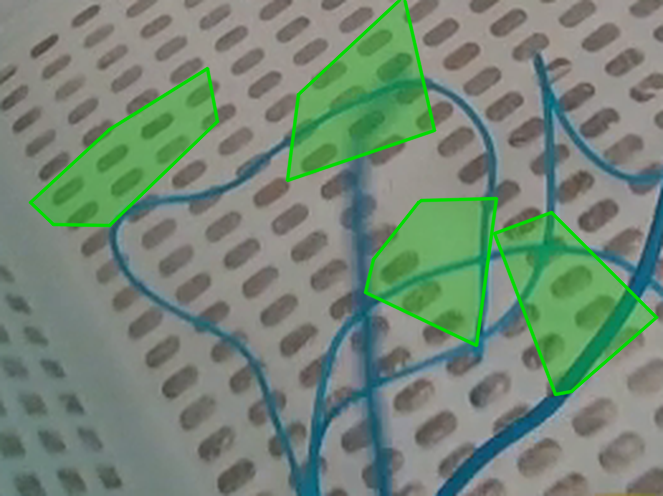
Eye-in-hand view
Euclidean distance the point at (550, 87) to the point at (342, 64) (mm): 58
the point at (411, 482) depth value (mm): 241
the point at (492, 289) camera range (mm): 249
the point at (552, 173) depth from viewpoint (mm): 253
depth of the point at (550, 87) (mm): 259
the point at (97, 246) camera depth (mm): 276
